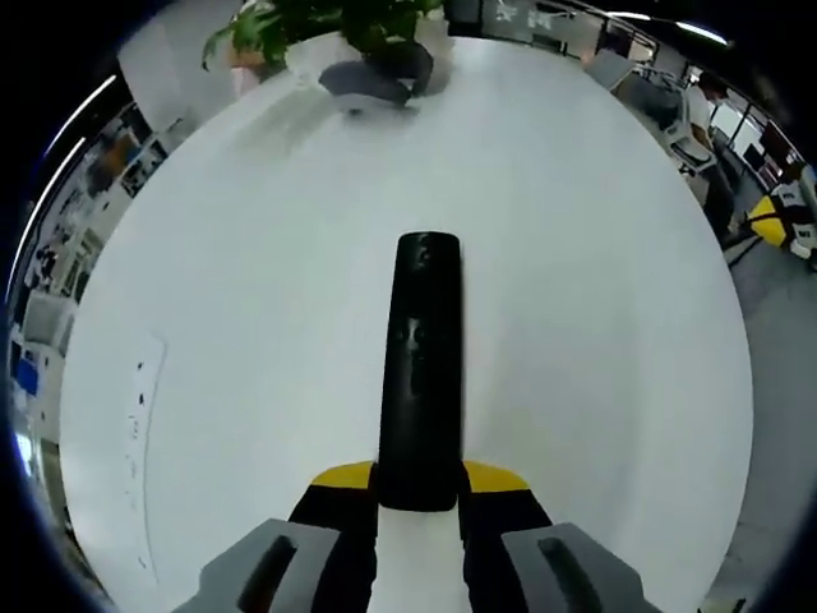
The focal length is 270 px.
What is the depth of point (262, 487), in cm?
11.7
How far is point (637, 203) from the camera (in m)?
0.185
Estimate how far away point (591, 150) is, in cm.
21.8
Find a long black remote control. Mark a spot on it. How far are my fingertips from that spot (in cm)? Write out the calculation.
Where the fingertips would meet: pixel (417, 433), depth ≈ 12.4 cm
Long black remote control: pixel (418, 471), depth ≈ 10.5 cm
Forward = object depth - fingertip depth = 10.5 - 12.4 = -1.9 cm
Right of the fingertips ≈ 0.0 cm
Down from the fingertips ≈ 1.1 cm
Total distance = sqrt(forward^2 + right^2 + down^2) = sqrt((-1.9)^2 + 0.0^2 + 1.1^2) = 2.2 cm
